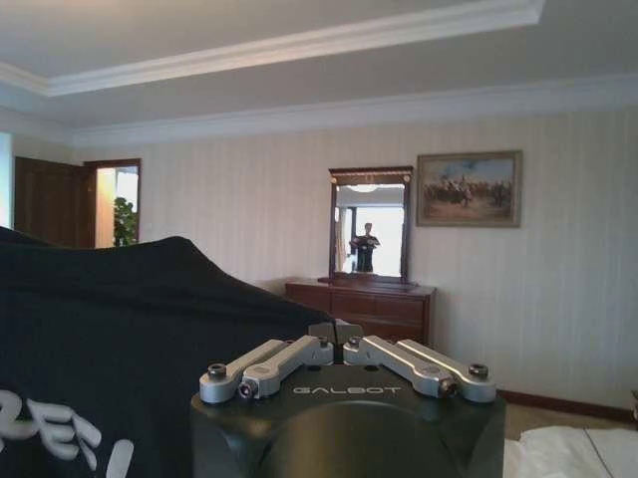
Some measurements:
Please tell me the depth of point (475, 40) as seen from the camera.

2381 mm

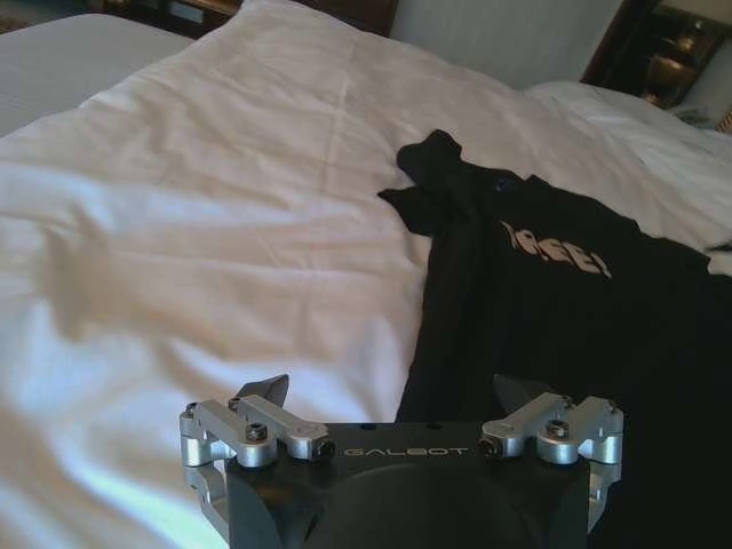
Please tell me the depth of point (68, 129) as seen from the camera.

423 mm

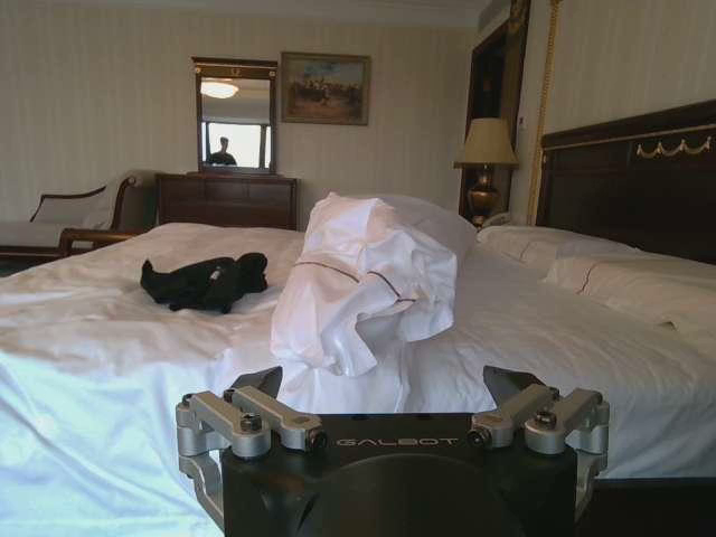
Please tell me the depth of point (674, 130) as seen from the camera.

1607 mm

